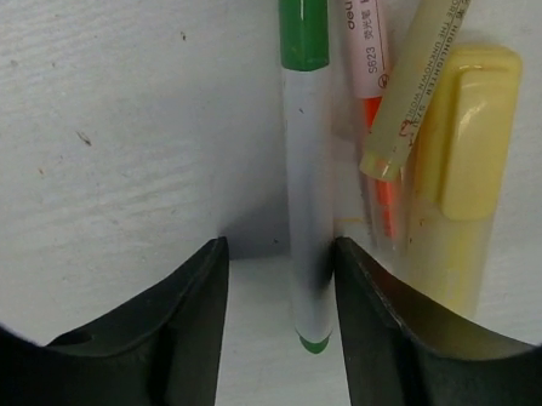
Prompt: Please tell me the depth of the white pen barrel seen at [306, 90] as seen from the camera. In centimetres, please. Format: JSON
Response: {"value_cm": 12}

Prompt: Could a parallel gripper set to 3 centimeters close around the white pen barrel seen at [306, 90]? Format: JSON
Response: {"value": true}

